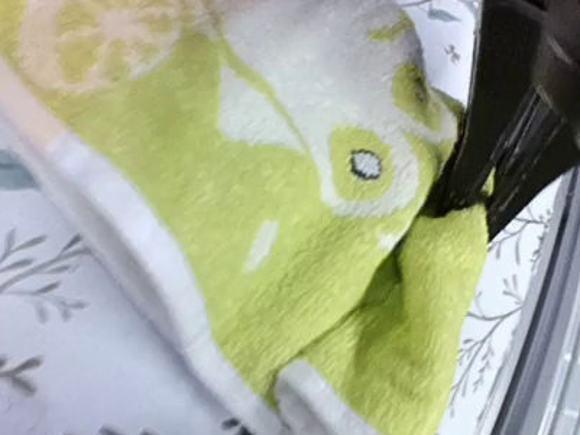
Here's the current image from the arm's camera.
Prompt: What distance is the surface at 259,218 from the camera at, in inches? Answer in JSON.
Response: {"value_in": 4.2}

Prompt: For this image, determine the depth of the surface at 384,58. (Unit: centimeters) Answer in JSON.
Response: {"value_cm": 14.9}

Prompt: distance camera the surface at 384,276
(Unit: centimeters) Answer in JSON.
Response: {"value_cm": 13.1}

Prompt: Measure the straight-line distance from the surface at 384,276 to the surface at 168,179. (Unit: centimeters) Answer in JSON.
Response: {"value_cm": 6.5}

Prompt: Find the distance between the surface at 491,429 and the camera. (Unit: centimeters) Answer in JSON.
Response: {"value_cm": 19.5}

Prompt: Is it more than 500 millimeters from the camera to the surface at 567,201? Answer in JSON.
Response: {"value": false}

